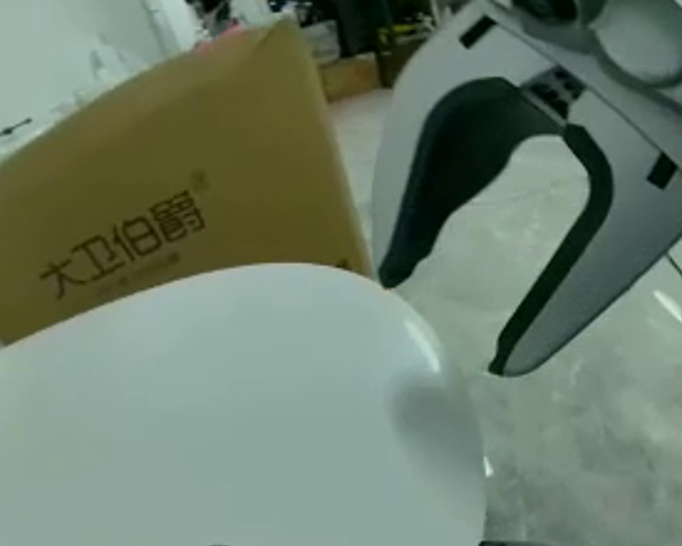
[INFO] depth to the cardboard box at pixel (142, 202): 61.3 centimetres
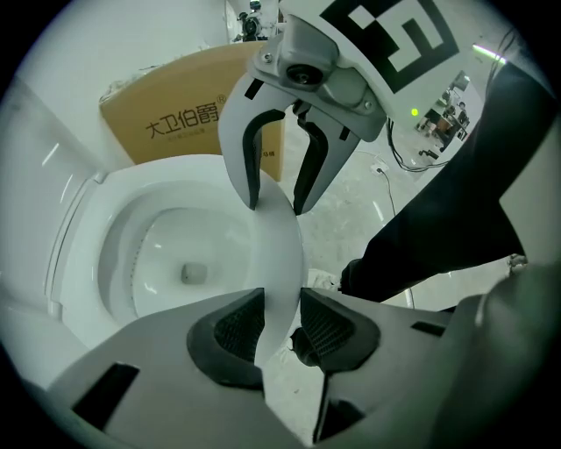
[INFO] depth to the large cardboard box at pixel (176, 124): 37.0 centimetres
